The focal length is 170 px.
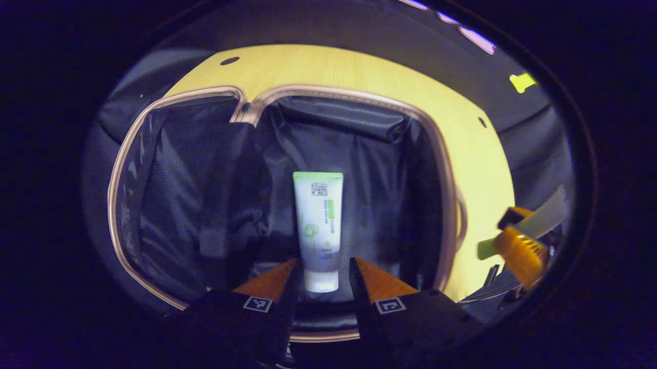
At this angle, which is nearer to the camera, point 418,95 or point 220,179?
point 220,179

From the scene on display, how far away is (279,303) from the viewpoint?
65 millimetres

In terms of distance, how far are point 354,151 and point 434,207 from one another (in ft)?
0.415

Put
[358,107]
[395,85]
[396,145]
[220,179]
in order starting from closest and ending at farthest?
[220,179], [358,107], [396,145], [395,85]

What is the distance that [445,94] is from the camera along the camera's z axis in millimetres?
320

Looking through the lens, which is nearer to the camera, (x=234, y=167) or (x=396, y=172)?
(x=234, y=167)

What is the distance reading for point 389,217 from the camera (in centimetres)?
20.1

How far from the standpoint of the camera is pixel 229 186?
110 mm

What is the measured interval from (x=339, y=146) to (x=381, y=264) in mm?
182

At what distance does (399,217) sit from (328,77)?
0.312m

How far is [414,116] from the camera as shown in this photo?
175 mm

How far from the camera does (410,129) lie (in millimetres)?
193

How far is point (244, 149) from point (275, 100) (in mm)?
80

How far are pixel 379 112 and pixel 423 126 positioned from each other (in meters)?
0.063

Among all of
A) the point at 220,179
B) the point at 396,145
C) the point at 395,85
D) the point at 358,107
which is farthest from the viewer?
the point at 395,85

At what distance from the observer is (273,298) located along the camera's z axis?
0.069m

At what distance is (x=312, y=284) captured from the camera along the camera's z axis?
134 mm

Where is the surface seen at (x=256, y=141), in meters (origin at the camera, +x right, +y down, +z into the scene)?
(-0.070, -0.052, 0.145)

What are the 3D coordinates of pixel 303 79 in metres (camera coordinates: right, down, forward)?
(-0.046, -0.232, 0.246)

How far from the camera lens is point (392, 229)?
7.74 inches

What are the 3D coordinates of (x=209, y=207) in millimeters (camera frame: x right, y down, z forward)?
(-89, 17, 99)

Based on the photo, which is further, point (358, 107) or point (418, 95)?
point (418, 95)

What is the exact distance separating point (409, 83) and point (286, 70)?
29.3 centimetres
